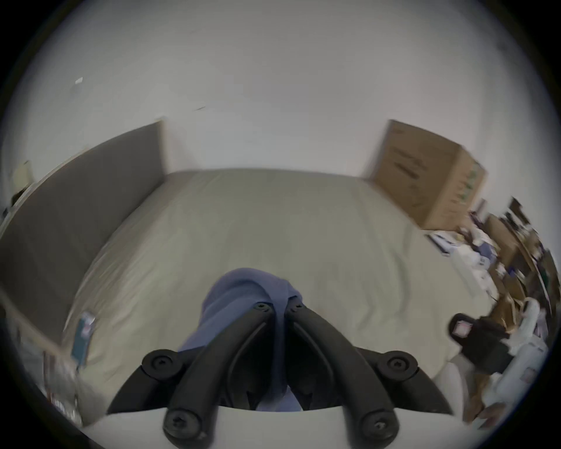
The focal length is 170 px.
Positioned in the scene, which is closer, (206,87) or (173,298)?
(173,298)

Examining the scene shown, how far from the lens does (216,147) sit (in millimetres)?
917

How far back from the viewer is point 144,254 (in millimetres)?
427

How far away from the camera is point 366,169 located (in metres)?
1.097

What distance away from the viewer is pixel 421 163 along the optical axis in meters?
0.666

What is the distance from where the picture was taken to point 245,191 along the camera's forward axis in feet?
2.584

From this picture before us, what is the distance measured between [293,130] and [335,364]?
3.484 feet

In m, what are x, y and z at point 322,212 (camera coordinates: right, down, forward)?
(0.179, -0.055, 0.694)

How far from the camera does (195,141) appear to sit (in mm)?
866

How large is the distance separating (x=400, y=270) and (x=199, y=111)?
1.251m

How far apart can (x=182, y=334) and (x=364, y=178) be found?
136.3 cm

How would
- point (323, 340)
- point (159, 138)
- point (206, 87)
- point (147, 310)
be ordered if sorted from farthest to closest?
point (159, 138), point (206, 87), point (147, 310), point (323, 340)

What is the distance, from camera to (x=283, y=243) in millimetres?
532

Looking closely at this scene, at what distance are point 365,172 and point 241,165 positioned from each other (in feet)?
2.917

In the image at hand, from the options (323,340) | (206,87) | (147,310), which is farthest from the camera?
(206,87)

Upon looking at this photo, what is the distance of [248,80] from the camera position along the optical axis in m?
0.685

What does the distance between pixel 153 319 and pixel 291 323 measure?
1.349 ft

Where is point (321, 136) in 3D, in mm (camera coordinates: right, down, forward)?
(255, -561, 933)

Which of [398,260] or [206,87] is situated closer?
[398,260]

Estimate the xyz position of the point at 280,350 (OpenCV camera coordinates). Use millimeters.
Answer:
(0, 78, 85)

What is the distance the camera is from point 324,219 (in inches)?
25.77

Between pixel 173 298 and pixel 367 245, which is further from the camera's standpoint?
pixel 367 245

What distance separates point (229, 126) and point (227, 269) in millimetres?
837
